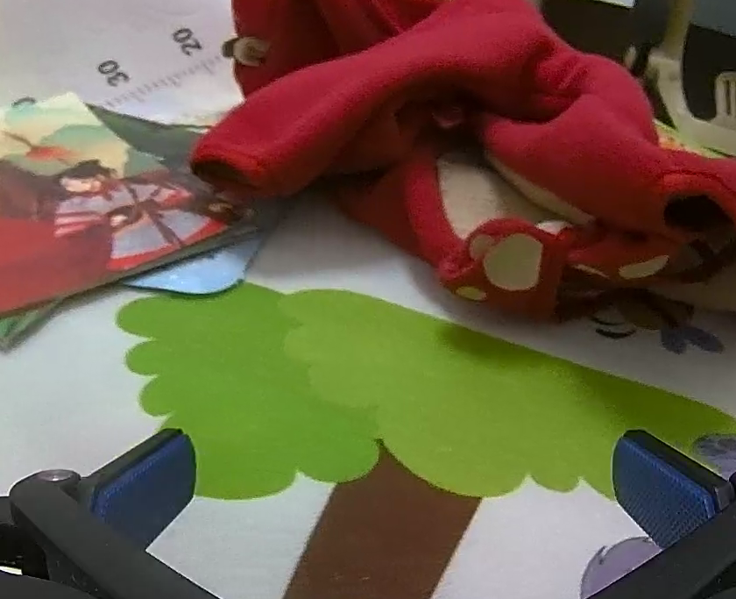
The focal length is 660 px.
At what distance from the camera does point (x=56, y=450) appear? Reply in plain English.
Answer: Point (x=56, y=450) sits 21.8 cm from the camera.
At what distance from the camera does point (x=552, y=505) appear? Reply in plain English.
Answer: Point (x=552, y=505) sits 22.0 cm from the camera.
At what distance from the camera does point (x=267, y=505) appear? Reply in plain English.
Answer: Point (x=267, y=505) sits 21.0 cm from the camera.
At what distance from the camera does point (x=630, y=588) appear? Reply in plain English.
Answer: Point (x=630, y=588) sits 6.6 cm from the camera.
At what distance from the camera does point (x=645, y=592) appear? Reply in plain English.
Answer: Point (x=645, y=592) sits 6.5 cm from the camera.
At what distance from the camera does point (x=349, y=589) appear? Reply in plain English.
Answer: Point (x=349, y=589) sits 18.5 cm from the camera.
